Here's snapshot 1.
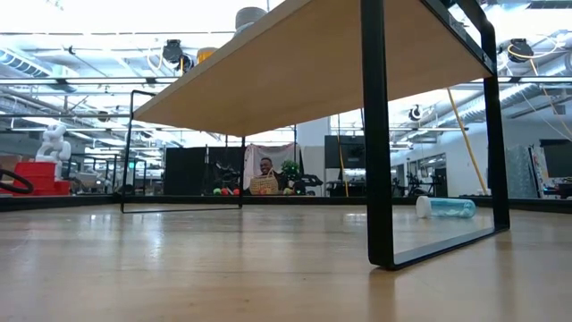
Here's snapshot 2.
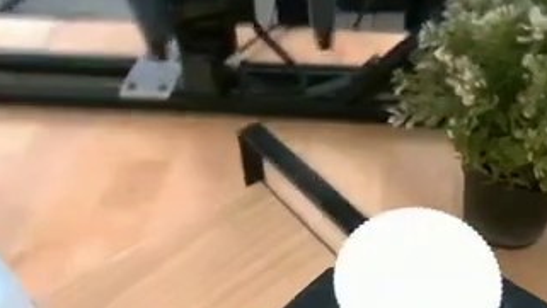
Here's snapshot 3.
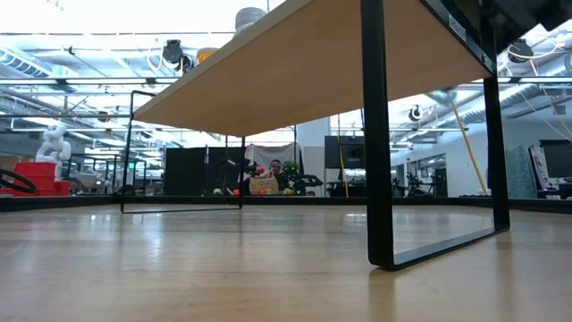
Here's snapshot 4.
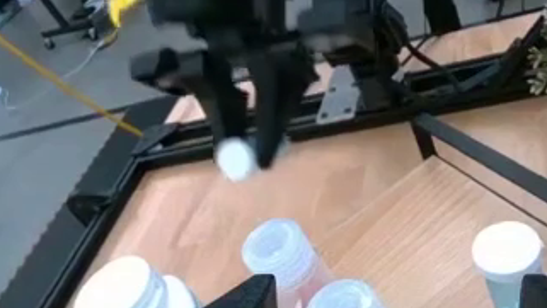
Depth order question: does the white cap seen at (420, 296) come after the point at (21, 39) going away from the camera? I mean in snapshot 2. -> no
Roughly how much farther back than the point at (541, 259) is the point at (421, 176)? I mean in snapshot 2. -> 82 mm
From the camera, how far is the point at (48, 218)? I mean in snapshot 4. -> 2741 mm
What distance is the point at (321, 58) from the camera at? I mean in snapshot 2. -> 623 mm
